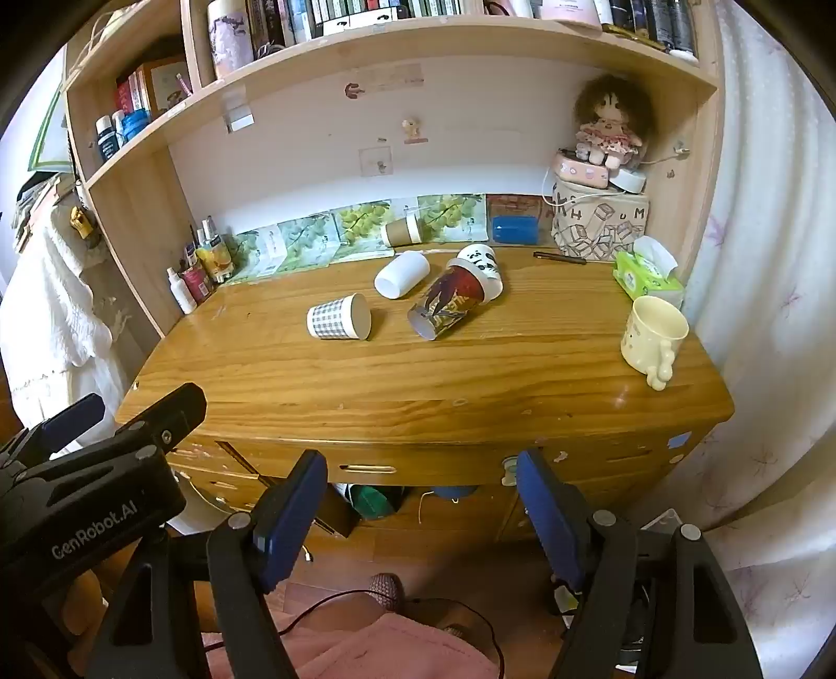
Prompt: For the brown paper cup seen at (x=401, y=230) and the doll to be equally far from the camera by moving only the doll, should the doll go away from the camera or toward the camera?
Response: Away from the camera

Prompt: With equal real widths, which would appear narrower in the image: the grey checked paper cup seen at (x=338, y=317) or the brown paper cup seen at (x=401, y=230)?
Response: The brown paper cup

Prompt: Treating the picture as a map oriented with south at the top, which is further south: the green tissue pack or the doll?
Response: The doll

Prompt: If this photo were mirrored top-to-bottom, would the brown paper cup seen at (x=401, y=230) appear on the right or left of the doll?
Response: Left

Prompt: If this photo were mirrored left to right, would the green tissue pack end up on the left half?
Response: Yes

Prompt: If this photo were printed on clear film and viewed from the front, would the plain white cup seen at (x=401, y=273) be on the left or right of the cream mug?
Response: Left

